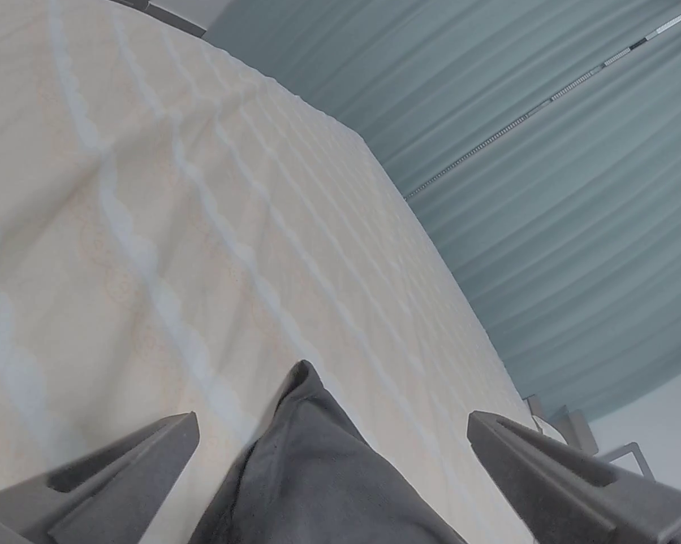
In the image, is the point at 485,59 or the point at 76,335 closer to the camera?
the point at 76,335

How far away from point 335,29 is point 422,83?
56.3 centimetres

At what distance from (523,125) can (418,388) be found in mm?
1332

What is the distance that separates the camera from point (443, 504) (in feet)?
0.778

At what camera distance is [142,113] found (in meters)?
0.185

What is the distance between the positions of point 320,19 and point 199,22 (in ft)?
3.044

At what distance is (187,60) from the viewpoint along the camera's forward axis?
289mm

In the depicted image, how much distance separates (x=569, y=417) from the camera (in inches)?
51.06

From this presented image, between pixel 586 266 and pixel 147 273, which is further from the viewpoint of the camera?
pixel 586 266

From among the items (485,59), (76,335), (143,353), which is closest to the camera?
(76,335)

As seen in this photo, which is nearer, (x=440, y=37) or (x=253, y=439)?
(x=253, y=439)

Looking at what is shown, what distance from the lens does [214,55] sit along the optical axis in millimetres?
365

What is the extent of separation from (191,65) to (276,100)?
0.205 m

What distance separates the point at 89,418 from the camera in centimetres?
8.1

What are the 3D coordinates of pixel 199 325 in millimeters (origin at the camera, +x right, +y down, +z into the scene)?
(-76, 28, 146)

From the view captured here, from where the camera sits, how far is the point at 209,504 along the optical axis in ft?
0.322

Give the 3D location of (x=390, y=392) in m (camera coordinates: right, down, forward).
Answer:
(0.048, 0.115, 0.267)

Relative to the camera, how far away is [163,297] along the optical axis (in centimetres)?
13.6

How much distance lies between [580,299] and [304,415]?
5.257 ft

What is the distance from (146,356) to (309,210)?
251mm

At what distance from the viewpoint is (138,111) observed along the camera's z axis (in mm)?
182

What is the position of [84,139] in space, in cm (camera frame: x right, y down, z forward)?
(-15.5, -8.2, 13.3)

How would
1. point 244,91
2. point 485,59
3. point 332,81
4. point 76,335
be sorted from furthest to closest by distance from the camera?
point 332,81, point 485,59, point 244,91, point 76,335
